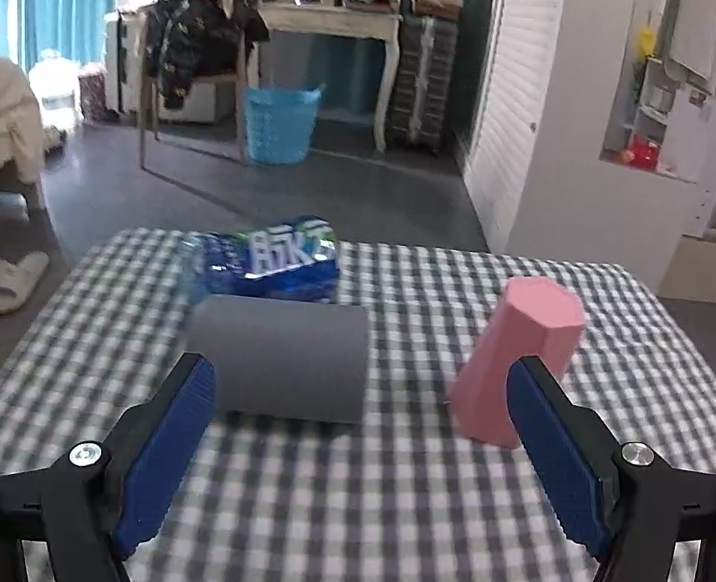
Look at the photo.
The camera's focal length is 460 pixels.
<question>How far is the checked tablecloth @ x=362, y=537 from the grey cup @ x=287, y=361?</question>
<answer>about 10.4 centimeters</answer>
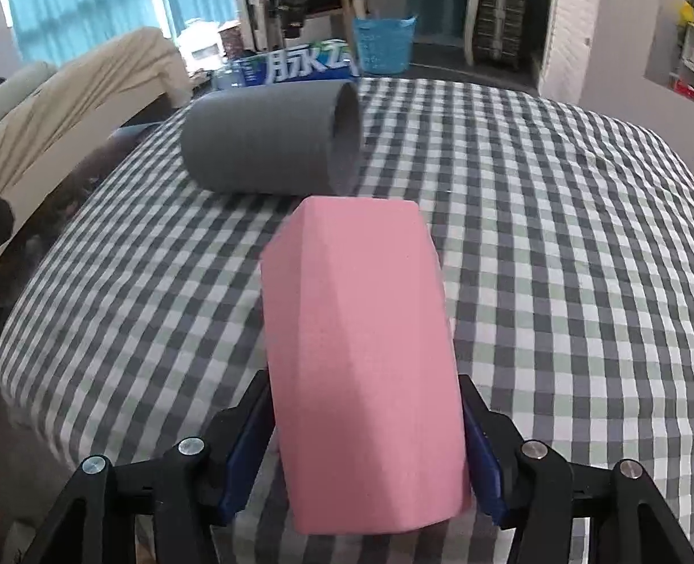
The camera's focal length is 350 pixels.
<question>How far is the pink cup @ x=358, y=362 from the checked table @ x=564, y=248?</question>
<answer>about 15.5 centimeters</answer>
